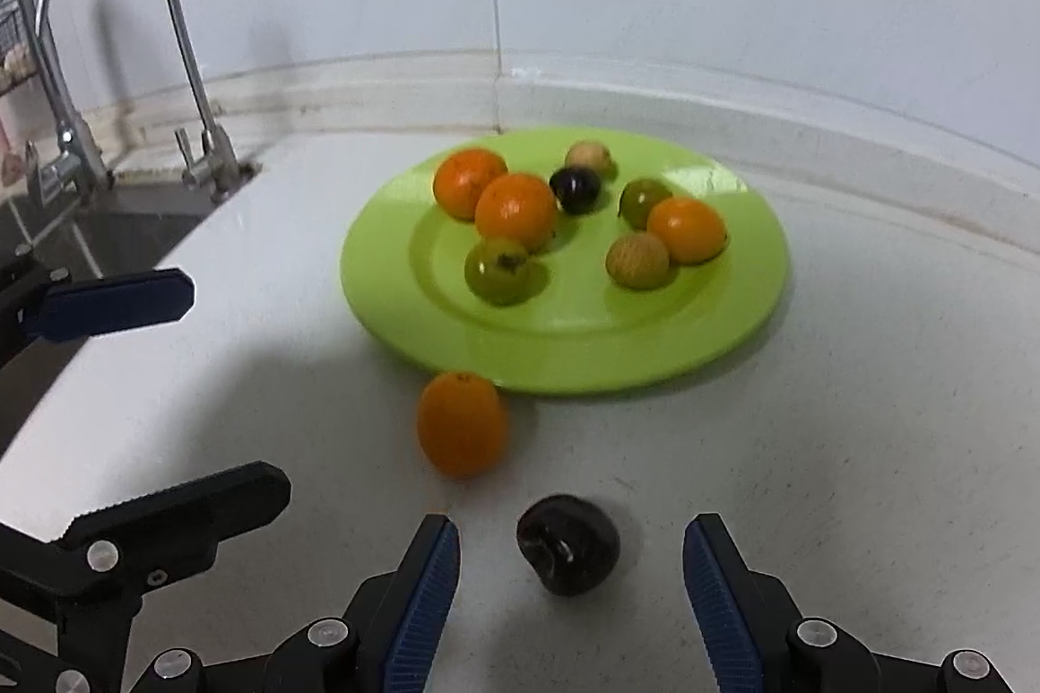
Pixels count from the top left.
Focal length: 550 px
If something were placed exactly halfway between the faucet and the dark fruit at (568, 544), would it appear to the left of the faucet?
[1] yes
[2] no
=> 2
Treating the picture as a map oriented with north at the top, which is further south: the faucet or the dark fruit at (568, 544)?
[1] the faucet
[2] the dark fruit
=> 2
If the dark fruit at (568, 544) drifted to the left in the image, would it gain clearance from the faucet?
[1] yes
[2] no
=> 2
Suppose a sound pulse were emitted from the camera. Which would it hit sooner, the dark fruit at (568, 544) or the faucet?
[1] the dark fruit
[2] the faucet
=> 1
